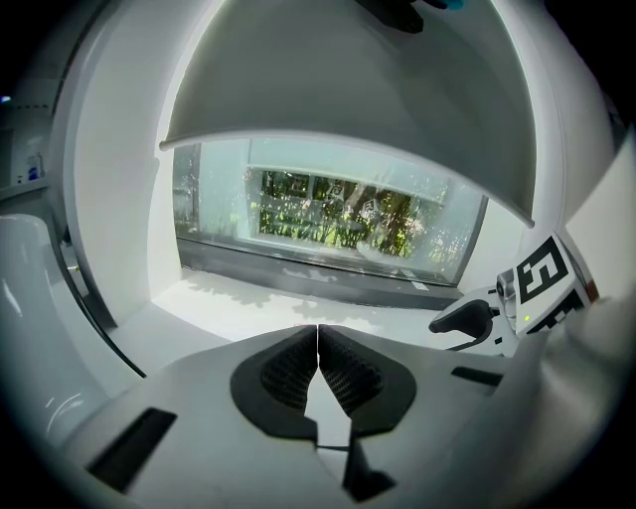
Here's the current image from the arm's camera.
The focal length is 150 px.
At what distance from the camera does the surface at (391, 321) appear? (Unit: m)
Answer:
About 0.315 metres.
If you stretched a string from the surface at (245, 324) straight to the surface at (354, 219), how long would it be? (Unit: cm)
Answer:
About 50.1 centimetres.
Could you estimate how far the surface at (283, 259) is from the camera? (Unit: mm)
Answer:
About 417 millimetres.
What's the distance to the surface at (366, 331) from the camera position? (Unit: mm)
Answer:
About 283 millimetres.
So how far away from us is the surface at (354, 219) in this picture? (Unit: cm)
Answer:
About 57.1 centimetres.
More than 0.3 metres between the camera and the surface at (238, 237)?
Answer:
Yes.
